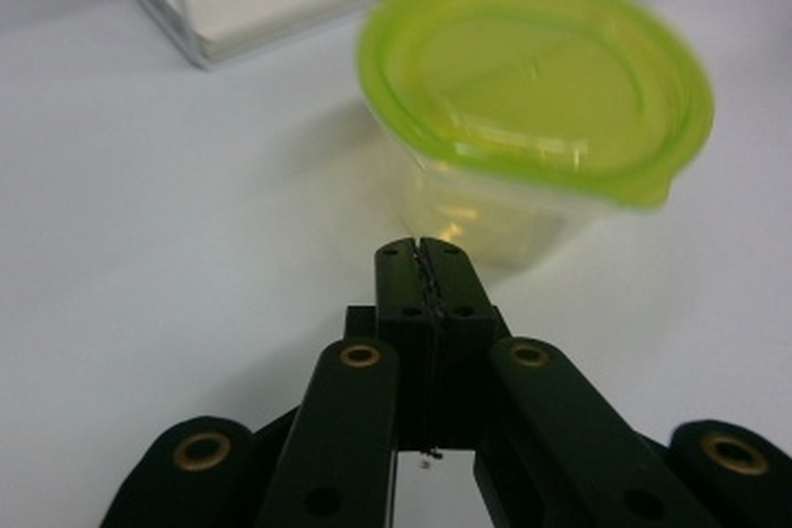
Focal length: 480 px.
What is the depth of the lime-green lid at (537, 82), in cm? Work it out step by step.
Real size ≈ 10.0 cm
Edges: (362, 43), (709, 122)
Size in pixels = √((709 − 362)² + (122 − 43)²) = 356 px
Depth = focal length × real size / size in pixels = 480 × 10.0 / 356 = 13.5 cm
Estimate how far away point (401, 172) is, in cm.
20.0
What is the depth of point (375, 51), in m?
0.140
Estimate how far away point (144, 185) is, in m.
0.190
